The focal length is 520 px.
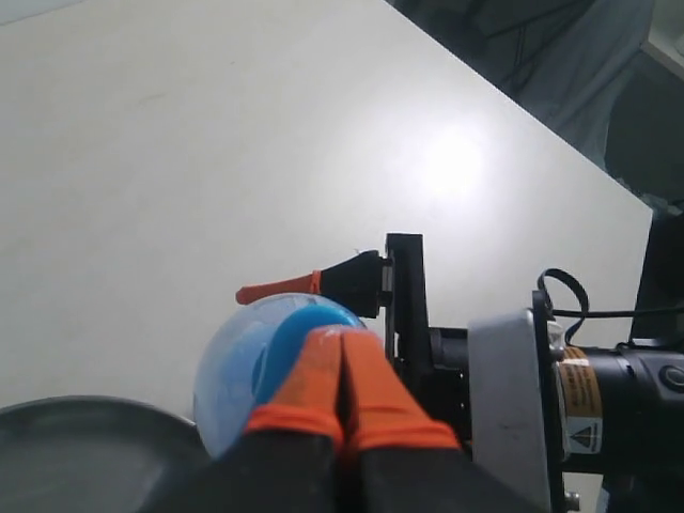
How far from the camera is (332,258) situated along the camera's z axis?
51.1 centimetres

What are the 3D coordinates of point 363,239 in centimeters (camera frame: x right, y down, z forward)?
(2.5, 0.8, 53.8)

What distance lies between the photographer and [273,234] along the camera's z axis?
0.501 metres

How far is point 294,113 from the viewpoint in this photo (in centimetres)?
61.0

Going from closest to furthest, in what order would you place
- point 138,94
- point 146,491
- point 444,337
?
1. point 444,337
2. point 146,491
3. point 138,94

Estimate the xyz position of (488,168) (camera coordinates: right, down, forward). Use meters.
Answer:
(0.196, -0.084, 0.693)

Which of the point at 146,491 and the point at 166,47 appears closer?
the point at 146,491

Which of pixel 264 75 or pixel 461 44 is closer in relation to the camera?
pixel 264 75

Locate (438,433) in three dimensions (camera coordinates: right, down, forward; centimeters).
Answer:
(1.5, 3.0, 7.9)

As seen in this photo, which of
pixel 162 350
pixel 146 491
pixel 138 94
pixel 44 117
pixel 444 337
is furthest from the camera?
pixel 138 94

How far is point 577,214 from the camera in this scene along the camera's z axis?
710 mm

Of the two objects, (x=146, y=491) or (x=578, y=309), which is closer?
(x=146, y=491)

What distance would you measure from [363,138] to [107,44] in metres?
0.299

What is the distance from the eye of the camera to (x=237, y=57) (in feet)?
2.071

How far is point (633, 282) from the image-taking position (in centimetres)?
67.1

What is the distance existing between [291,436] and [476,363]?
0.142 meters

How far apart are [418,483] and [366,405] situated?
0.021 meters

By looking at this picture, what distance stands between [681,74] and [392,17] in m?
0.921

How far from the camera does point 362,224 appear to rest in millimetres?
550

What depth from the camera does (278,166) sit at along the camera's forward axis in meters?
0.554

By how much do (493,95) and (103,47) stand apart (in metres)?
0.546

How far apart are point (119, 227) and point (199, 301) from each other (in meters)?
0.095

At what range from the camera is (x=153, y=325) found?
0.409 metres
